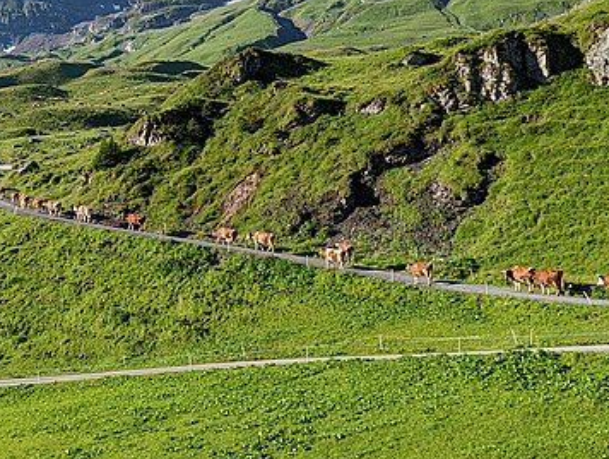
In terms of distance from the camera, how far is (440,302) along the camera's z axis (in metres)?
58.4

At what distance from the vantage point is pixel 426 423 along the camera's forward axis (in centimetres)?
3776

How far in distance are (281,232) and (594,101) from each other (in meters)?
35.8

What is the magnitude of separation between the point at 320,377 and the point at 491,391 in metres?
10.9

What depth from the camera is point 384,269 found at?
2622 inches

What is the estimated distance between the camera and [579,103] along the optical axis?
260 feet

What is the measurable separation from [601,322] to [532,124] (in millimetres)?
34019

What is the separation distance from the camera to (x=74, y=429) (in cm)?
4477

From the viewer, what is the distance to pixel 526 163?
7327 cm

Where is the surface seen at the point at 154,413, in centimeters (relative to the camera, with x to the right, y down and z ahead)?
(-932, 1112, 4518)

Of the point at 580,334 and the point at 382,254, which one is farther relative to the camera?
the point at 382,254

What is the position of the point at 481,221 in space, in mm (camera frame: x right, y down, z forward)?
(16184, -1008, 69987)

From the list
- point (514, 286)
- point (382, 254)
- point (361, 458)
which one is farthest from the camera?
point (382, 254)

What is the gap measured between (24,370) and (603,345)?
4411 cm

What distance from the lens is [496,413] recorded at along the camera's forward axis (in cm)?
3765

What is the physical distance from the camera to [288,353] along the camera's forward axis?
5470cm

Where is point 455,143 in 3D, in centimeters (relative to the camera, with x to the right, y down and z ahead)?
(1586, -945, 7867)

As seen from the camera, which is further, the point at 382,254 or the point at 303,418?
the point at 382,254

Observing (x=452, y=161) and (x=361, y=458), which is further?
(x=452, y=161)

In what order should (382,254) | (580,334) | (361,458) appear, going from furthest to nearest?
(382,254) > (580,334) > (361,458)

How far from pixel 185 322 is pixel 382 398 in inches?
1057

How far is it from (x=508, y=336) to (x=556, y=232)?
19296 mm

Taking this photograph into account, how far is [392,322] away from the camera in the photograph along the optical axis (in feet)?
189
